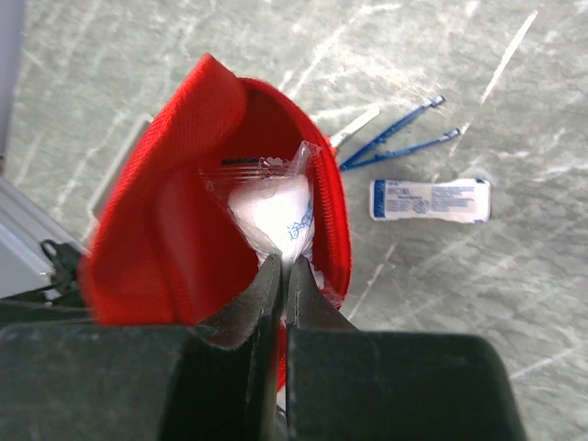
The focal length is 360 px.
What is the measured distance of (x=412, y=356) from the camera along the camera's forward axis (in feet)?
0.105

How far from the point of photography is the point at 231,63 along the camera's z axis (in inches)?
12.84

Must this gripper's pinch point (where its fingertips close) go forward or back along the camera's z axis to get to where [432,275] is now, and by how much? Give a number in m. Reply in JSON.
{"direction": "forward", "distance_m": 0.134}

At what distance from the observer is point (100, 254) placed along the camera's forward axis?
0.105 meters

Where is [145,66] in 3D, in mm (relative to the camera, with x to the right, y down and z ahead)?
(-159, -155, 366)

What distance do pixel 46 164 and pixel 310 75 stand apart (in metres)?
0.373

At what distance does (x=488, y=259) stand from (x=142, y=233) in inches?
9.51

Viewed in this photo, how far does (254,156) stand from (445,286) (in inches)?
7.82

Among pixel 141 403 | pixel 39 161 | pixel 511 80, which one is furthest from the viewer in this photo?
pixel 39 161

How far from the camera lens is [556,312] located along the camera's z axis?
0.252 metres

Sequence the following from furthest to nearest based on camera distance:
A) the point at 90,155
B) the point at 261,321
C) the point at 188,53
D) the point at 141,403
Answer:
the point at 90,155
the point at 188,53
the point at 261,321
the point at 141,403

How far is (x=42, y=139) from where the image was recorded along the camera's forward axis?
0.452 metres

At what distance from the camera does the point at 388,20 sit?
267 mm

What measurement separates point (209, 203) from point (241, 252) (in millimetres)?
28

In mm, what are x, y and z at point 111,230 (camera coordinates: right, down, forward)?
(-55, 3, 104)

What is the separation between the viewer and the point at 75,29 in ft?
1.309

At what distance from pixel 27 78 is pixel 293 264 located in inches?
19.75

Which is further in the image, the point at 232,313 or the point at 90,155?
the point at 90,155

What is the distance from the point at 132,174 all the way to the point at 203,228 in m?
0.052

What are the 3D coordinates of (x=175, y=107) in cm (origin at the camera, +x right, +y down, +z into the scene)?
(-3.9, -3.5, 11.1)

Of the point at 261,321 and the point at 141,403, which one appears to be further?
the point at 261,321

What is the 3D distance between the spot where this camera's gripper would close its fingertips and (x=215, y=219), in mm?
37

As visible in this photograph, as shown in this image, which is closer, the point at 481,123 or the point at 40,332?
the point at 40,332

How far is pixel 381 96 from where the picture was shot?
0.909ft

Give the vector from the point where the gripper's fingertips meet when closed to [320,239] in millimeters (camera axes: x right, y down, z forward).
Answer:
(13, -10, 1)

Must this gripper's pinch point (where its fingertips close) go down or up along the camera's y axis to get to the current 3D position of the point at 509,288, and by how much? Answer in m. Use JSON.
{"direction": "down", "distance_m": 0.032}

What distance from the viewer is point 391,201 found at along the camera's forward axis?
0.276m
